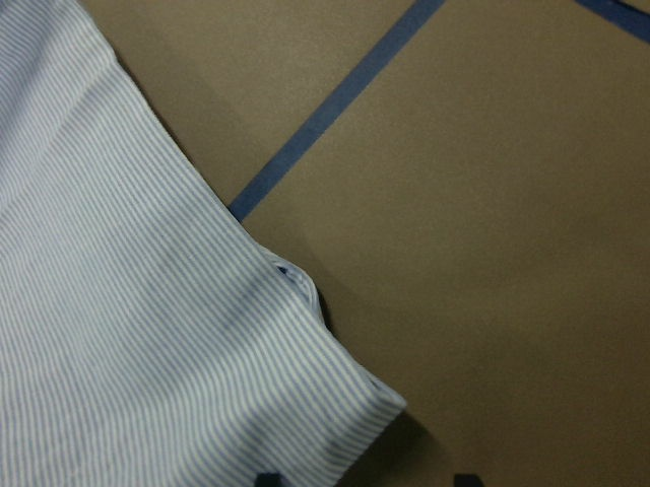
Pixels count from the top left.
- the surface at (51, 27) vs the surface at (333, 383), which is further away
- The surface at (51, 27).
- Does the surface at (217, 67) appear closer to the camera than the surface at (630, 128) in this picture? (Y/N)
- N.
- Find out if the surface at (35, 233) is farther than 390 millimetres from the camera
(Y/N)
- N.
- how far the surface at (598, 228) from the surface at (217, 67)
Report lengths in mm.
- 173 millimetres.
- So how far is the surface at (51, 27) from the surface at (333, 383), in mm?
- 228 millimetres.
- depth from camera for the surface at (598, 228)
Report lengths in mm.
- 160 millimetres.
- does the camera sit more than 100 millimetres from the surface at (172, 123)
(Y/N)
- Y.
- How distant is the surface at (35, 233) from the surface at (172, 123), in mm?
- 86 millimetres.
